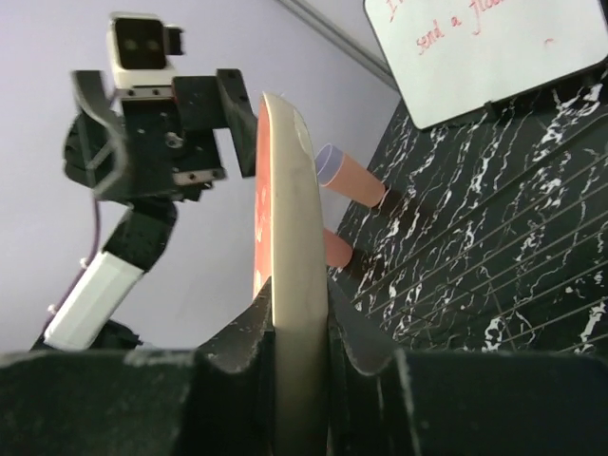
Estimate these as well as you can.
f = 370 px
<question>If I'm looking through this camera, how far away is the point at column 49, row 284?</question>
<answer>78.1 centimetres</answer>
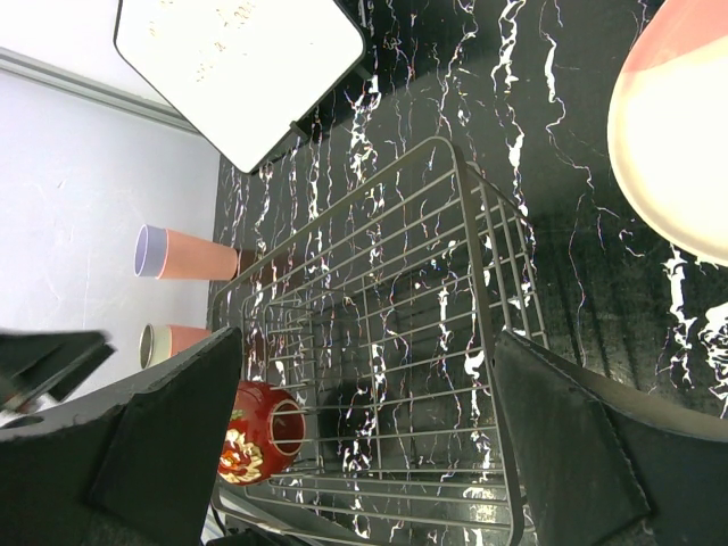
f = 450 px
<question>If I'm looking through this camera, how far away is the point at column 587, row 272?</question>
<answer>31.7 centimetres</answer>
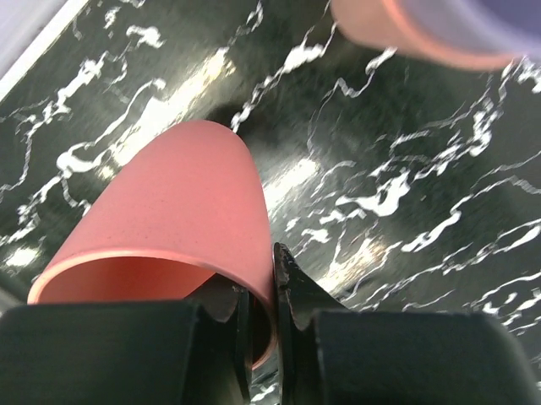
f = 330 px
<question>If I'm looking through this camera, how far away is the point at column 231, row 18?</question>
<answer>21.0 centimetres</answer>
